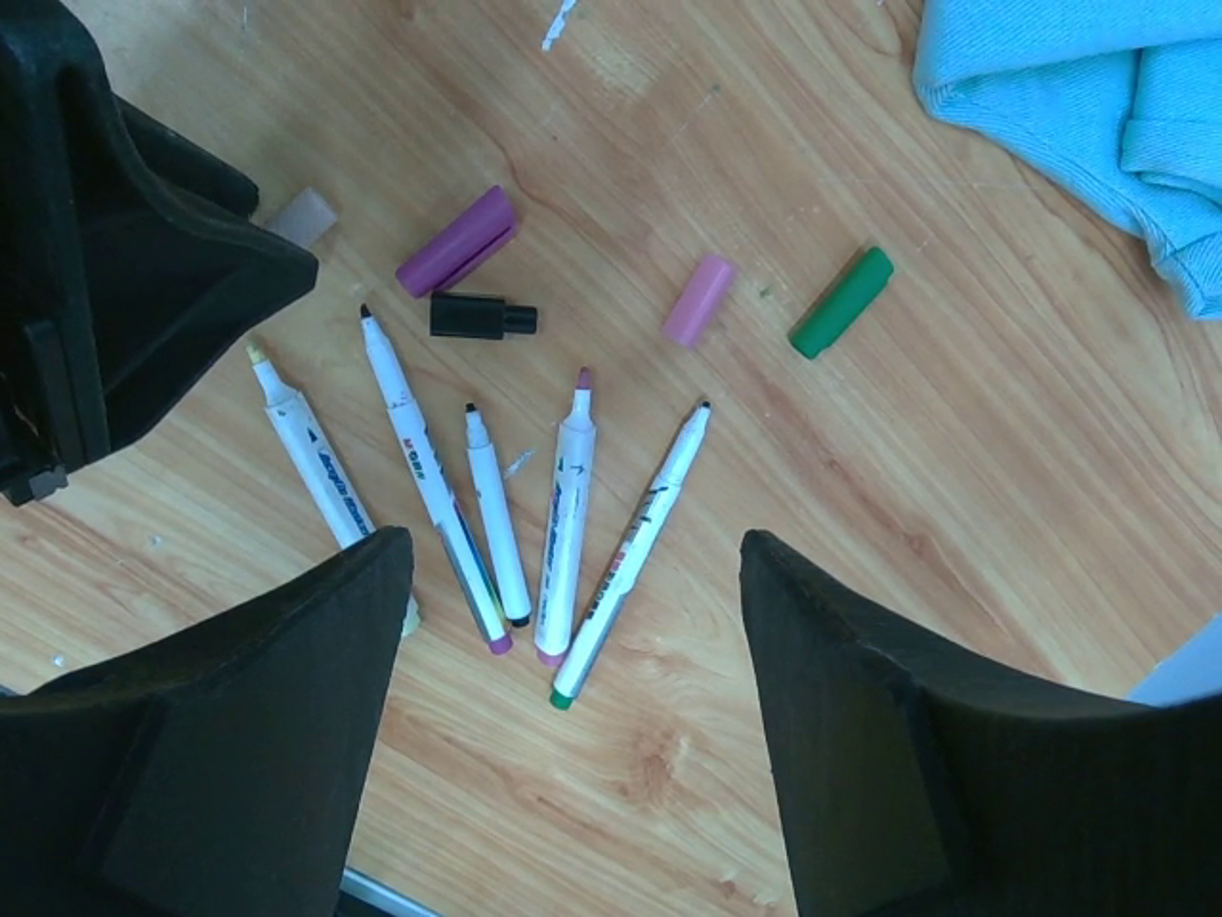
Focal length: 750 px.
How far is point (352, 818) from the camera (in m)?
0.119
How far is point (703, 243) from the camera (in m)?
0.247
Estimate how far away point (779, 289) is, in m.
0.256
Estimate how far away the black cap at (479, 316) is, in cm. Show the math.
Real size ≈ 3.3 cm
Edges: (430, 313), (536, 321)
Apparent size = √((536 − 430)² + (321 − 313)²) = 106 px
Distance = focal length × real size / apparent size = 750 × 3.3 / 106 = 23.3 cm
